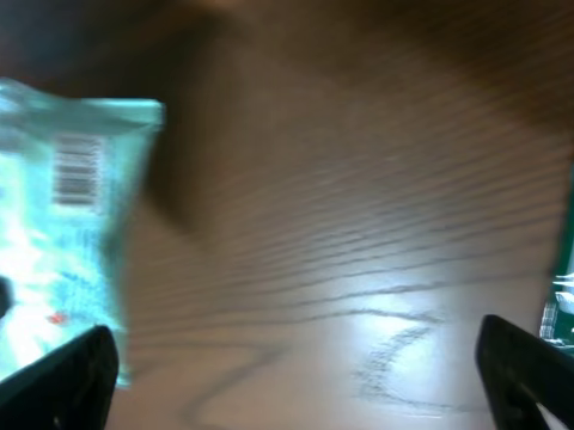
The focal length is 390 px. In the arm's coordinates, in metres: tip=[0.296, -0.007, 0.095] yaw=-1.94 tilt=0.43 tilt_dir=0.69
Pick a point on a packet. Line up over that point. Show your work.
Packet: pixel (26, 157)
Where the gripper would land: (370, 240)
Offset right in the image ≈ -0.089 m
Offset up in the image ≈ 0.045 m
Image right, in the arm's axes = (cos(yaw), sin(yaw)) = (cos(-1.94), sin(-1.94)) = (-0.361, -0.933)
Image up, in the arm's axes = (-sin(yaw), cos(yaw)) = (0.933, -0.361)
Move = offset right × image right + offset up × image up = -0.089 × (-0.361, -0.933) + 0.045 × (0.933, -0.361) = (0.074, 0.067) m
Target = tip + move = (0.296, -0.007) + (0.074, 0.067) = (0.370, 0.060) m
Distance to move = √(0.074² + 0.067²) = 0.100 m
Lined up before moving (within 0.02 m)? 0.100 ≥ 0.02, so no
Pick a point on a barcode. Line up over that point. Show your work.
Barcode: pixel (78, 148)
Where the gripper would land: (370, 240)
Offset right in the image ≈ -0.079 m
Offset up in the image ≈ 0.048 m
Image right, in the arm's axes = (cos(yaw), sin(yaw)) = (cos(-1.94), sin(-1.94)) = (-0.361, -0.933)
Image up, in the arm's axes = (-sin(yaw), cos(yaw)) = (0.933, -0.361)
Move = offset right × image right + offset up × image up = -0.079 × (-0.361, -0.933) + 0.048 × (0.933, -0.361) = (0.073, 0.056) m
Target = tip + move = (0.296, -0.007) + (0.073, 0.056) = (0.369, 0.049) m
Distance to move = √(0.073² + 0.056²) = 0.092 m
Lined up before moving (within 0.02 m)? 0.092 ≥ 0.02, so no
